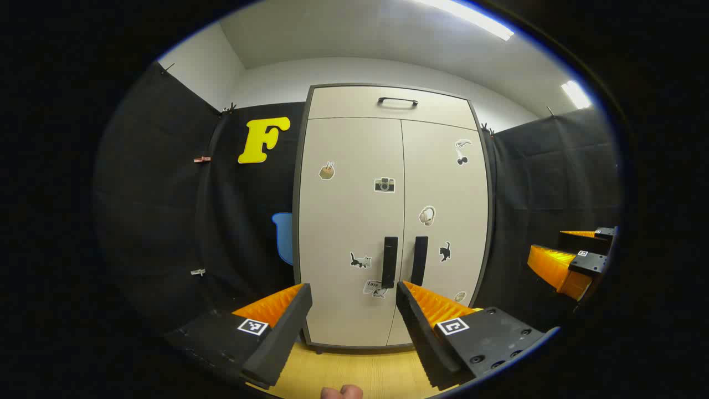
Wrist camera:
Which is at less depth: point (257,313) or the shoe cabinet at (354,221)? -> point (257,313)
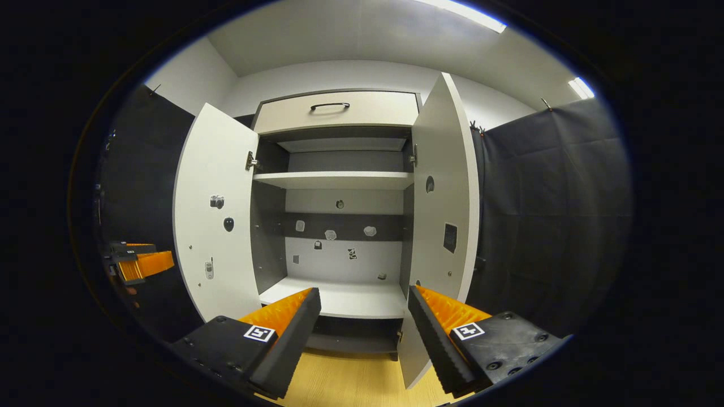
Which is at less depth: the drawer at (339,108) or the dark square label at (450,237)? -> dark square label
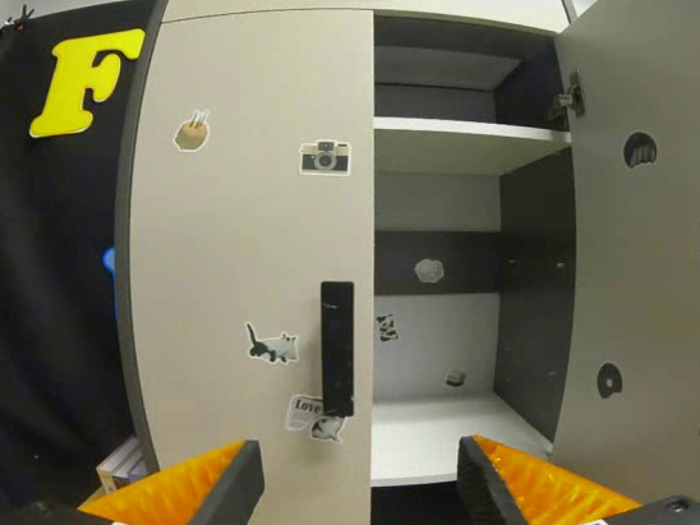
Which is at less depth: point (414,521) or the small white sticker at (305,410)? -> small white sticker at (305,410)
